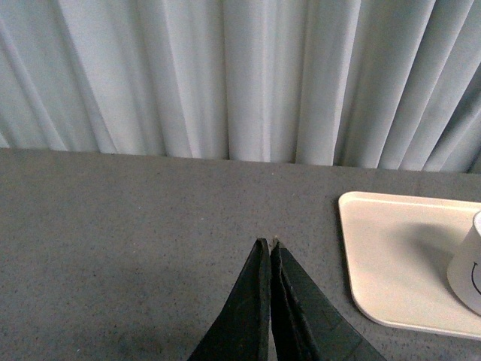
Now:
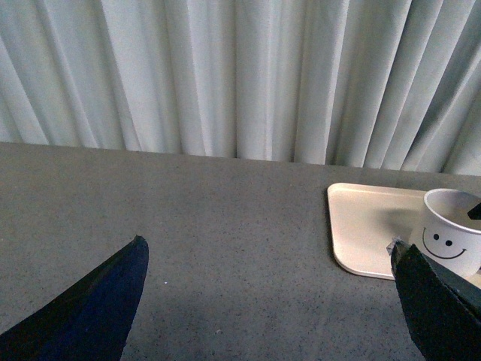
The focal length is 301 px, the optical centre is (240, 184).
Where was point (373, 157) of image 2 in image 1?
[390, 156]
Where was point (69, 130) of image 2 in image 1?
[33, 131]
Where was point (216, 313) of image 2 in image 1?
out of view
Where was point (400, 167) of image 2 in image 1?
[423, 167]
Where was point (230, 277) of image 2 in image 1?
hidden
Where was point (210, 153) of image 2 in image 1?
[198, 154]
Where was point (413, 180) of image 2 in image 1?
[439, 183]
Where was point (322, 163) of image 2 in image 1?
[330, 164]
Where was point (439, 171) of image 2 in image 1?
[467, 170]
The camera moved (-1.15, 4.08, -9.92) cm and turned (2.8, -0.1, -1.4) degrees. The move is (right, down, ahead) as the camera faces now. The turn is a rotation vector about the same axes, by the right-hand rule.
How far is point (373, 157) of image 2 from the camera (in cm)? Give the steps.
Match in image 1: (390, 156)
Lens distortion: small
Corrected for the turn = (390, 156) rotated by (-2.8, 0.1, 1.4) degrees = (391, 174)
Shift in x = 391 - 373 = 18 px
Pixels from centre = 391 - 240 = 151 px
Depth = (focal length · move right - pixels from centre · move ahead) / shift = (301 · (-1.15) - 151 · (-9.92)) / 18 = (-346.15 - (-1497.92)) / 18 = 1151.77 / 18 = 64.0 cm
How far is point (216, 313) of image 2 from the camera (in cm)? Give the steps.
Match in image 1: out of view, so can't triangulate
Depth by eye ≈ 34.2 cm
